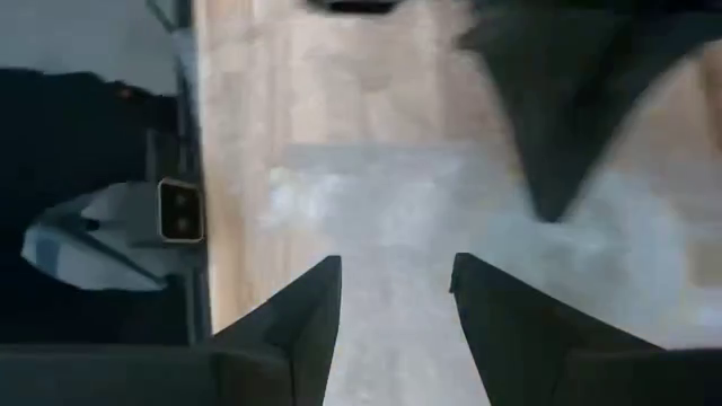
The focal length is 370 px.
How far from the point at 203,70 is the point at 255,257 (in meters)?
0.170

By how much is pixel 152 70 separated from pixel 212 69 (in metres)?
0.059

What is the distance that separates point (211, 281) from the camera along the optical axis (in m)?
0.290

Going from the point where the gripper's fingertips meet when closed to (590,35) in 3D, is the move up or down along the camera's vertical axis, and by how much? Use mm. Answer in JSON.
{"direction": "up", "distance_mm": 76}

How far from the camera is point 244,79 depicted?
0.309 m

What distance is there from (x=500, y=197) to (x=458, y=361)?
11.7 cm

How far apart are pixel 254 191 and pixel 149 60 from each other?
163mm

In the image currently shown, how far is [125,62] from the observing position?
0.332 meters

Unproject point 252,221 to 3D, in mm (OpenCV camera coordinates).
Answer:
(-87, 14, 291)

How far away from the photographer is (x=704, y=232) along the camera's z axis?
0.232 meters

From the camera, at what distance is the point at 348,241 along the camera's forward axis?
0.902 feet

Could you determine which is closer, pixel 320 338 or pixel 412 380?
pixel 320 338

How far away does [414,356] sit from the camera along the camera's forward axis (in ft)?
0.840

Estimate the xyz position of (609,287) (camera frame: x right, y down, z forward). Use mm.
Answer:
(163, 54, 239)

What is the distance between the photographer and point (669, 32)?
118 mm

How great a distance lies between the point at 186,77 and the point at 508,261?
0.993 feet

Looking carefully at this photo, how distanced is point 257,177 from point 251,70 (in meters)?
0.093

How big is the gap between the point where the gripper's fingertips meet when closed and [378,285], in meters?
0.163

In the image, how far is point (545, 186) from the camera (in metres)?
0.153

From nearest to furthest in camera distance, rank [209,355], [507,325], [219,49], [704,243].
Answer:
[209,355], [507,325], [704,243], [219,49]

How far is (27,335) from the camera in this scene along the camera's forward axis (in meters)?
0.314

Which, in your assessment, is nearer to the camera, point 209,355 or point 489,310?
point 209,355

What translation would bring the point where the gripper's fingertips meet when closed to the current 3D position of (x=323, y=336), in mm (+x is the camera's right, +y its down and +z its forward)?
(-19, 10, -31)

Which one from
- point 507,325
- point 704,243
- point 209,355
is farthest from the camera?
point 704,243

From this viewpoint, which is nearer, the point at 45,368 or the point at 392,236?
the point at 45,368

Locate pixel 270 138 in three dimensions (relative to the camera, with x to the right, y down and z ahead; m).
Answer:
(-0.075, -0.054, 0.297)

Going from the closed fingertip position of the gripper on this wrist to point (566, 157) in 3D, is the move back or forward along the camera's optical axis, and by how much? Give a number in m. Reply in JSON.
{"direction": "forward", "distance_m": 0.036}
